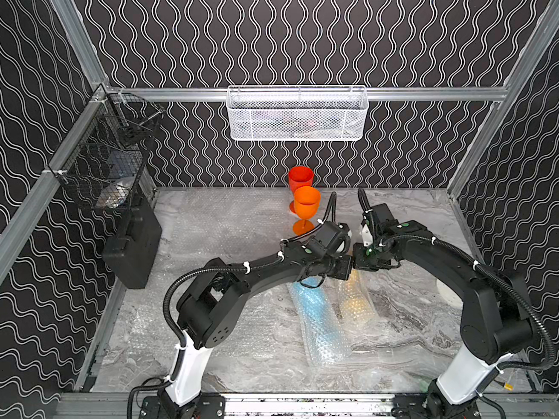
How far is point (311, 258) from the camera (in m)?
0.680
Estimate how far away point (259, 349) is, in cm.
85.5
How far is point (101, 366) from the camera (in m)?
0.835
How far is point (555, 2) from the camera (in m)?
0.766
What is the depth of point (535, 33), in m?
0.825
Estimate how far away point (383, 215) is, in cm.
75.3
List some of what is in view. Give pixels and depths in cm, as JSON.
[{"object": "bubble wrapped orange glass", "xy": [270, 336], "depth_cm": 87.8}, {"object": "orange plastic wine glass", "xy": [307, 198], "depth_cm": 102.7}, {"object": "red plastic wine glass", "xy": [299, 176], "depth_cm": 107.4}, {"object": "black wire mesh basket", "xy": [103, 167], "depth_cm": 95.5}, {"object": "black speaker box", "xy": [131, 254], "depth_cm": 83.0}, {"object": "aluminium frame corner post", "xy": [85, 47], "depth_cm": 83.0}]
